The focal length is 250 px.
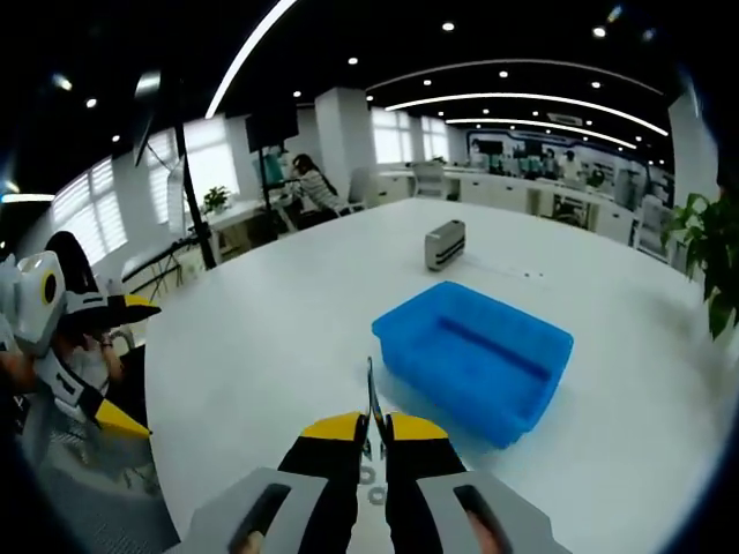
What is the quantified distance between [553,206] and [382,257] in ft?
14.926

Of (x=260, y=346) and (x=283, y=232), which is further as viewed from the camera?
(x=283, y=232)

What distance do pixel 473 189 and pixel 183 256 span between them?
2.668m

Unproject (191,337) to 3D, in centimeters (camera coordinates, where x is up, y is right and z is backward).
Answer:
(-7.1, -30.1, -31.7)

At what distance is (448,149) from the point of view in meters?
5.202

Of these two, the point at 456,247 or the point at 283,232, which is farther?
the point at 283,232

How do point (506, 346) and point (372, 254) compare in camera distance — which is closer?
point (506, 346)

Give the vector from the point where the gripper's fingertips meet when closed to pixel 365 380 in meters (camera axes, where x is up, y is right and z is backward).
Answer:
(-0.024, -0.011, -0.108)

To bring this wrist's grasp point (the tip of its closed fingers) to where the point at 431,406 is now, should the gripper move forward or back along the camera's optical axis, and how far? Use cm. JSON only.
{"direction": "forward", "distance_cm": 7.2}

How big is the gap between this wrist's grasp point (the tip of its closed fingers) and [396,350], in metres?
0.084

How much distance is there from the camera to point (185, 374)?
24.6 cm

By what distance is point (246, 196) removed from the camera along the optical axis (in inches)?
139.90

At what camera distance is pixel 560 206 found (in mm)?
3236

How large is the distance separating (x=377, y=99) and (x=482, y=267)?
18.154ft

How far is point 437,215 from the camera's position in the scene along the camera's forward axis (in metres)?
0.766

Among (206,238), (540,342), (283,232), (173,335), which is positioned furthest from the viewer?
(283,232)

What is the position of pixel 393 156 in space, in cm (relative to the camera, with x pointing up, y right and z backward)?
(322.1, 47.2, -498.8)

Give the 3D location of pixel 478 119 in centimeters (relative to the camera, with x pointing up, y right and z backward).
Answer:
(427.9, 257.6, -436.7)

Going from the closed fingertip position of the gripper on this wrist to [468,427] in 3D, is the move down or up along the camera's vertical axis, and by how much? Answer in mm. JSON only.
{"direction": "down", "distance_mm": 50}

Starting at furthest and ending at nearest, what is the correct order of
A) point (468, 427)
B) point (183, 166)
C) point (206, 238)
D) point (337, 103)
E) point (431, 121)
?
point (431, 121)
point (337, 103)
point (206, 238)
point (183, 166)
point (468, 427)

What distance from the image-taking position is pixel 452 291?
272 mm

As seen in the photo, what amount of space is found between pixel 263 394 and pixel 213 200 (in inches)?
116.99

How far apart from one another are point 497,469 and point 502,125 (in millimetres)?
6510

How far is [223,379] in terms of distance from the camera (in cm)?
24.1

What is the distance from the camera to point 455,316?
28.0cm

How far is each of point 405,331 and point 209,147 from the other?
441.4 cm

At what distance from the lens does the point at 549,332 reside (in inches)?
7.46
